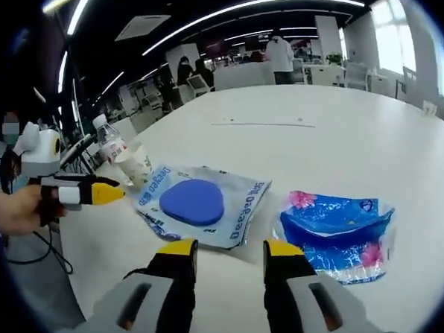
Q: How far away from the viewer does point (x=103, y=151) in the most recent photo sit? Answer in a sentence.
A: That's 26.9 centimeters.
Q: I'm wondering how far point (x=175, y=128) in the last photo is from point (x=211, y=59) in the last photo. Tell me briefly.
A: ~340.1 centimeters
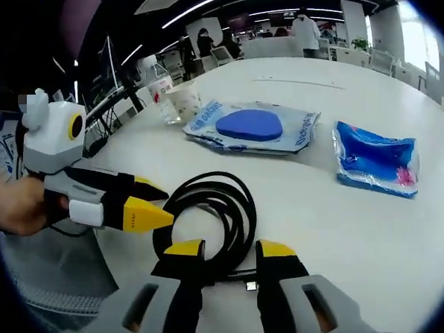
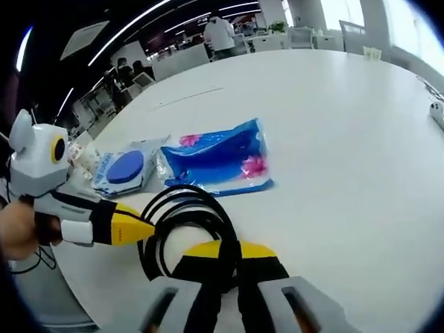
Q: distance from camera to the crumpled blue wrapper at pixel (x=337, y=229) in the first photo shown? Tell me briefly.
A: Roughly 11.0 centimeters.
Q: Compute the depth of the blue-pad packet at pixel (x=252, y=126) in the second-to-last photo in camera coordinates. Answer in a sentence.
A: I'd say 22.5 centimeters.
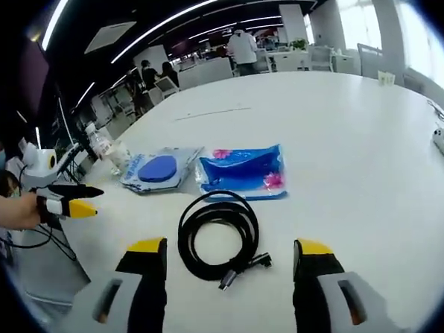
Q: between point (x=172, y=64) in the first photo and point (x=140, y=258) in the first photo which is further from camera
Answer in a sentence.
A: Point (x=172, y=64) in the first photo lies farther out.
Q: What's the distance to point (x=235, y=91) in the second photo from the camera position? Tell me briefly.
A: Looks like 40.7 centimeters.
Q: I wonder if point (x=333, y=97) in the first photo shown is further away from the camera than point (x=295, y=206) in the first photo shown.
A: yes
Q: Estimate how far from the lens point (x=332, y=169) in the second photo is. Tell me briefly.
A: About 14.7 centimeters from the camera.
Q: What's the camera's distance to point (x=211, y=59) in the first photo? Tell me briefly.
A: 302.1 centimeters, roughly.
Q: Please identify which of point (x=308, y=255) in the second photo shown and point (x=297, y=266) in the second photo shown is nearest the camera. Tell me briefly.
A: Should be point (x=297, y=266) in the second photo shown.
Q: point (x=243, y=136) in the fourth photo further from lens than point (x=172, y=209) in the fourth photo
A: yes
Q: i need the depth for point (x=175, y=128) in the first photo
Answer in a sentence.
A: I'd say 55.9 centimeters.
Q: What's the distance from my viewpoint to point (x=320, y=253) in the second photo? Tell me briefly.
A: 9.5 centimeters from the camera.
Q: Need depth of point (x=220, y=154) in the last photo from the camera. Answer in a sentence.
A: The depth is 30.0 centimeters.
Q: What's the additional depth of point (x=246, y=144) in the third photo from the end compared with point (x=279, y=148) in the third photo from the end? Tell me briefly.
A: by 2.8 centimeters
